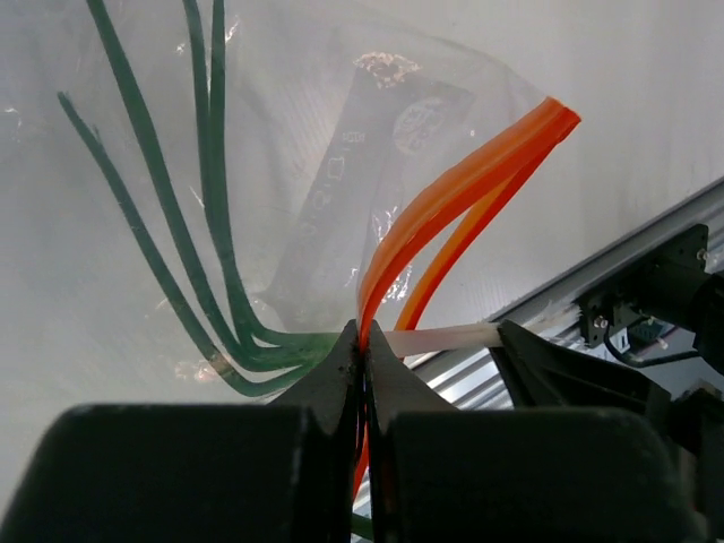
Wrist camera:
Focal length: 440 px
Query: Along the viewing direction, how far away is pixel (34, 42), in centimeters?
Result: 21.0 cm.
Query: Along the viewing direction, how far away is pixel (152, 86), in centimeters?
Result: 23.6 cm.
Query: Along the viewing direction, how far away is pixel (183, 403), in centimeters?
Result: 30.1 cm.
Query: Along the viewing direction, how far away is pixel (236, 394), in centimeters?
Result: 31.4 cm.
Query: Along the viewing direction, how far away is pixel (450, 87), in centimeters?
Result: 31.5 cm.
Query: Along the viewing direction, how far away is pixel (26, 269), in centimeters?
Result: 23.7 cm.
